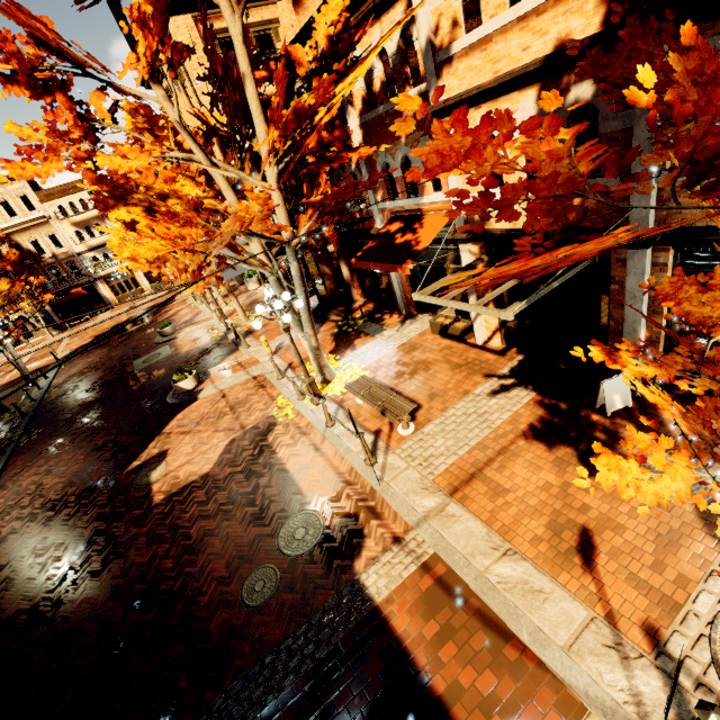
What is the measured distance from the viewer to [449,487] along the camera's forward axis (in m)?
6.93

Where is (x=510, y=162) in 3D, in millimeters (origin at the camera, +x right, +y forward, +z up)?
(564, 1352, 741)

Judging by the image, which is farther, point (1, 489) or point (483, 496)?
point (1, 489)

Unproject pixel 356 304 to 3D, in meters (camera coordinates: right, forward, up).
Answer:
(-0.19, 17.02, 2.63)

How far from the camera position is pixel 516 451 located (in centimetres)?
715

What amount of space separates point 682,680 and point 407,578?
11.0ft

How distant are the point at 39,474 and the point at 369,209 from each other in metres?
15.1

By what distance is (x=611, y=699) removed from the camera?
3957mm

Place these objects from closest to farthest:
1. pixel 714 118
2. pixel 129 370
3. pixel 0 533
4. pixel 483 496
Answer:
pixel 714 118, pixel 483 496, pixel 0 533, pixel 129 370

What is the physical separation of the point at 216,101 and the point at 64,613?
37.3 feet

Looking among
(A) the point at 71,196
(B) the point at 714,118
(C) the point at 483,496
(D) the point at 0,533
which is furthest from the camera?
(A) the point at 71,196

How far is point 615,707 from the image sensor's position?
3.90 m

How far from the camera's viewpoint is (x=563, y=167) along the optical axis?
1348 millimetres

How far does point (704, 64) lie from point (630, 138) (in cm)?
574

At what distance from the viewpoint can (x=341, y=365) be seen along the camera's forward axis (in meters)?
12.4

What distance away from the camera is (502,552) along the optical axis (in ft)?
18.4

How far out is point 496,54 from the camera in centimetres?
647

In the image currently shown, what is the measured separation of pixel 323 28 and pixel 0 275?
43159 millimetres

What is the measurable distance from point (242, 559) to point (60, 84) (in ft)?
36.7

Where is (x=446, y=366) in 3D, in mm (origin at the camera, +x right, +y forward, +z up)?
(2490, 10414, -179)

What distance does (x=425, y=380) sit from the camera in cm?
1012

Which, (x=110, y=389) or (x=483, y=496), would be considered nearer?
(x=483, y=496)

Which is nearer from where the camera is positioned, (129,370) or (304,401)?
(304,401)
